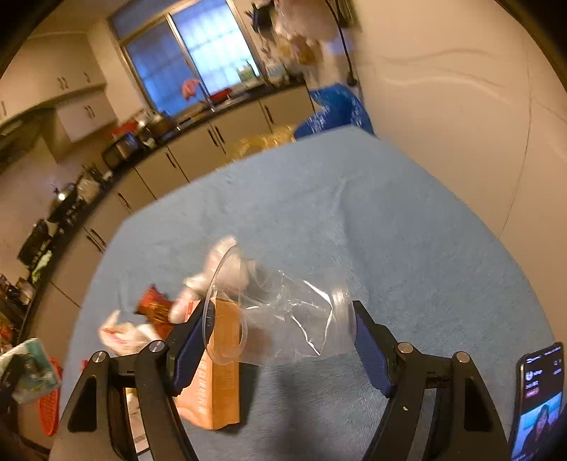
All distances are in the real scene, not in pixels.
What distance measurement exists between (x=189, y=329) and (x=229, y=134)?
151.8 cm

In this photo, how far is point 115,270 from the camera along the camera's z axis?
1.192 ft

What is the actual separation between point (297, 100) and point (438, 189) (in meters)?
1.340

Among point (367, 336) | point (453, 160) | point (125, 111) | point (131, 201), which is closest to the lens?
point (367, 336)

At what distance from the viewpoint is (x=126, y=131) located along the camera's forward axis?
124.7 cm

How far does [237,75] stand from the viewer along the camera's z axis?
60.96 inches

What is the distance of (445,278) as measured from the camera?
6.07 inches

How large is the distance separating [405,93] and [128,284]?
26.74 inches

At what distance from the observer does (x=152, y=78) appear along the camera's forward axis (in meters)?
1.384

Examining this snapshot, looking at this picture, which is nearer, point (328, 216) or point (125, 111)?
point (328, 216)

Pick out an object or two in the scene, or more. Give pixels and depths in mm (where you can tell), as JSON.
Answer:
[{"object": "pink box", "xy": [216, 369], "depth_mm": 134}, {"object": "crumpled clear cup", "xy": [284, 316]}]

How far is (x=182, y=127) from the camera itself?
1311 mm

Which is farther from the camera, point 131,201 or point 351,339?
point 131,201

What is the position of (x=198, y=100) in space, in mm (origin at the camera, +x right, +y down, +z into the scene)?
(-769, -1372, 1630)

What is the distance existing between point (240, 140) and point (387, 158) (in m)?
1.296

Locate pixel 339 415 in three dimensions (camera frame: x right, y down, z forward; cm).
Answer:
(4.3, 12.2, 11.6)

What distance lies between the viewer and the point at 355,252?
0.695 ft

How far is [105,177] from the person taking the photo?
1323 millimetres
